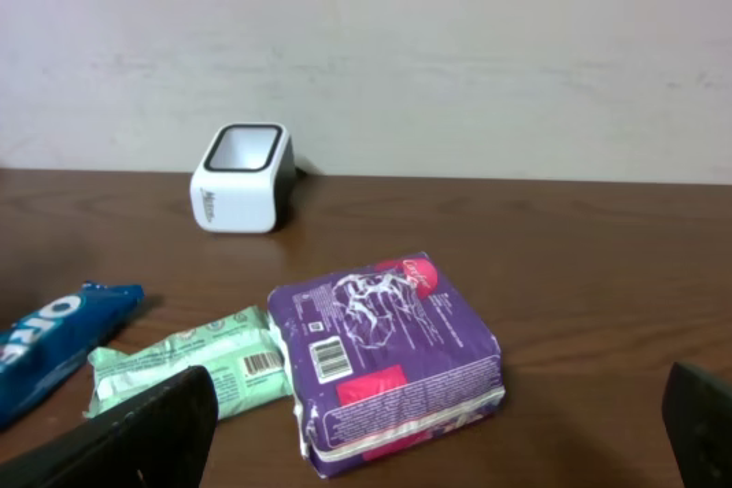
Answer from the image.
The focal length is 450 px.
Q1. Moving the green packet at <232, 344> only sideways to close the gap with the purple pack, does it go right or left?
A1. right

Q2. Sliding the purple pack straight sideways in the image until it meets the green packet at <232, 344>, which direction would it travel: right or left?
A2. left

